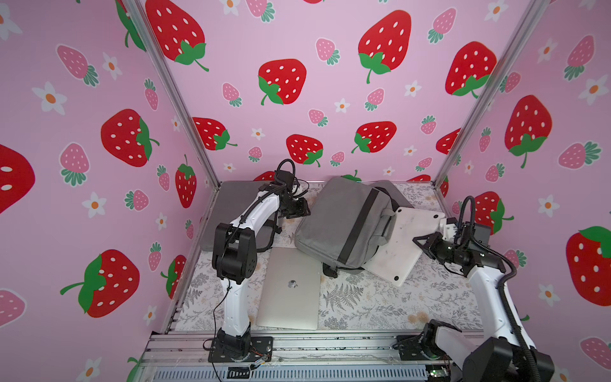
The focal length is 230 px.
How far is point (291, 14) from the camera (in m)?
0.732
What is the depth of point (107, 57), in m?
0.621
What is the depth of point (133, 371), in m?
0.714
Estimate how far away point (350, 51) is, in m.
0.808
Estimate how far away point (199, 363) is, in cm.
73.2
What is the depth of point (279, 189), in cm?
72.1
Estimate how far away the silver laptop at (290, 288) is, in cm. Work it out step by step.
Endpoints: (261, 286), (320, 290)
True size ≈ 23.2 cm
Size in the image = √((320 − 261)² + (290 − 286)²) = 59 px
Distance = focal length × true size / size in the image = 230 × 23.2 / 59 = 90.4 cm
